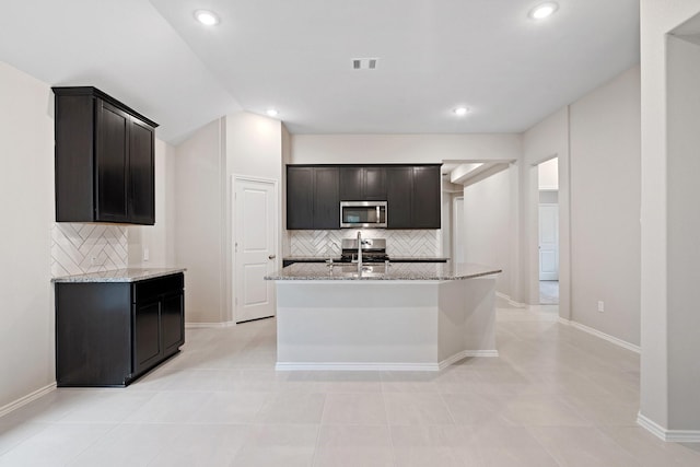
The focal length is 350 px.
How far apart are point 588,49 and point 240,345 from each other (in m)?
4.58

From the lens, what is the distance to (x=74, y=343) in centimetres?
284

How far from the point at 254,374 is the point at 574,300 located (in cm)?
410

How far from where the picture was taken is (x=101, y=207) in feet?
9.52

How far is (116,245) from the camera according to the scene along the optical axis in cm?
365

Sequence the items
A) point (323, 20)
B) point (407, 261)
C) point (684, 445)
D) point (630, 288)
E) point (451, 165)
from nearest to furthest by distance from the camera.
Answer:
point (684, 445) → point (323, 20) → point (630, 288) → point (407, 261) → point (451, 165)

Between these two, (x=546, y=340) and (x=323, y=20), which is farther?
(x=546, y=340)

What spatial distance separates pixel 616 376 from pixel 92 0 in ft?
16.1

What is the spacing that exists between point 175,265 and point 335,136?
3182 millimetres

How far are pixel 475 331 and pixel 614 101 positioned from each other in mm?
2990

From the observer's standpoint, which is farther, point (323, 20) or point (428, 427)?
point (323, 20)

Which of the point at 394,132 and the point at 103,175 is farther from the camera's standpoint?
the point at 394,132

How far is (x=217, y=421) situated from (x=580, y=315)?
14.5ft

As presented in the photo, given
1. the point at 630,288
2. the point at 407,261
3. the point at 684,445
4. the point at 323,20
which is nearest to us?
the point at 684,445

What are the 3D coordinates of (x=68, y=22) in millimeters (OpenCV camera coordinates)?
(-1938, -1452, 2432)

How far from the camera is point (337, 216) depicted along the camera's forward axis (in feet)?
19.2

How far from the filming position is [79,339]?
9.33 feet

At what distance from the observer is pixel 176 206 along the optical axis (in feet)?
15.8

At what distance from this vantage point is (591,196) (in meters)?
4.29

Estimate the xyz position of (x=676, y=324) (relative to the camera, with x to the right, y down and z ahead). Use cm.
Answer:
(189, 53, 204)

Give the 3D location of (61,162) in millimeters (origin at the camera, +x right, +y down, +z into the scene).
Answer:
(-2321, -572, 2846)

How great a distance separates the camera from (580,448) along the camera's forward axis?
2.01 meters

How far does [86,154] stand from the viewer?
2842 millimetres
